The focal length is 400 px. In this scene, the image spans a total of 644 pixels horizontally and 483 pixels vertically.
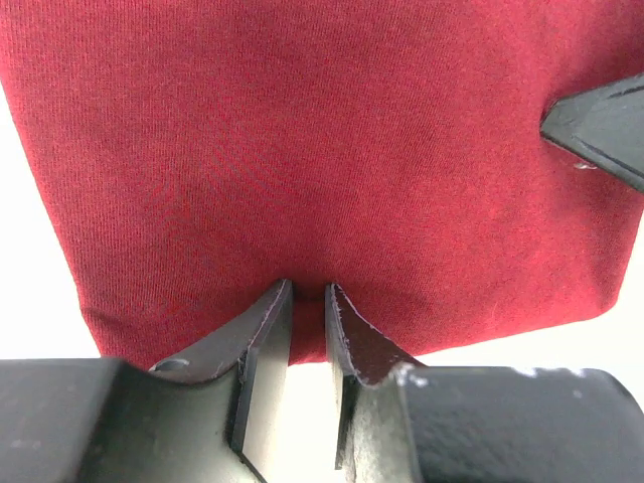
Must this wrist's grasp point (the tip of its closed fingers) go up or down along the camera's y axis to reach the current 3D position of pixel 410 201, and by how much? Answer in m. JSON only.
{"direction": "up", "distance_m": 0.032}

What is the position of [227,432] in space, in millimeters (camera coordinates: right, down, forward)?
(-14, 28, 59)

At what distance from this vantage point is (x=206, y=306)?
0.425 feet

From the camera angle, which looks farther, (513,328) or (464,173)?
(513,328)

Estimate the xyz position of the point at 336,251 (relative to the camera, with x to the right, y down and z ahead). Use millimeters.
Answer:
(6, 2, 138)

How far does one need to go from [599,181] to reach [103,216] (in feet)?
0.60

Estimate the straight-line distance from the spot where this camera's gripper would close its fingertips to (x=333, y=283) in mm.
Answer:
13

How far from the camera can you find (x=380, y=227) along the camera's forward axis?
13.8 cm

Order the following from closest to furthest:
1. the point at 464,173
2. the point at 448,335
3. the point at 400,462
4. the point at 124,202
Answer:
1. the point at 400,462
2. the point at 124,202
3. the point at 464,173
4. the point at 448,335

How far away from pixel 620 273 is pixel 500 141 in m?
0.10

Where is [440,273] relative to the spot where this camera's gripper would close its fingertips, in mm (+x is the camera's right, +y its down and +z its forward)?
(51, -7, 1)

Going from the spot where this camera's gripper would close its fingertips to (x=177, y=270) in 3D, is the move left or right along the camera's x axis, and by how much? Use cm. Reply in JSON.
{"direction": "left", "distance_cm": 3.9}

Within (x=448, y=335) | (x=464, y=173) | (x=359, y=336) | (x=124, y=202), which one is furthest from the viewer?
(x=448, y=335)

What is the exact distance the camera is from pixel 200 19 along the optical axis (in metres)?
0.11

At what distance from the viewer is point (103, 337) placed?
12.6cm

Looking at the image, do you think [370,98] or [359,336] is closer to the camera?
[359,336]

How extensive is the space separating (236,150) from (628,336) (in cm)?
27.5

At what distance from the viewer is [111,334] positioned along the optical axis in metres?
0.13

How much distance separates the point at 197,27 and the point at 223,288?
0.08 meters

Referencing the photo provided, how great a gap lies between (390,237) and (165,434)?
10.7cm

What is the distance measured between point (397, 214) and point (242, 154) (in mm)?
56

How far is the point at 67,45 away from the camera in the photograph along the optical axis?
0.10m

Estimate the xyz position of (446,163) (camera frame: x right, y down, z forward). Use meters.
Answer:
(0.044, -0.028, 0.136)

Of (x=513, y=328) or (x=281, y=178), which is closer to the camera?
(x=281, y=178)

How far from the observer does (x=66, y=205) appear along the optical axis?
0.11 m

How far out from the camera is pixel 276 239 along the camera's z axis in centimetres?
13.1

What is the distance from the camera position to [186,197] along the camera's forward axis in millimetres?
116
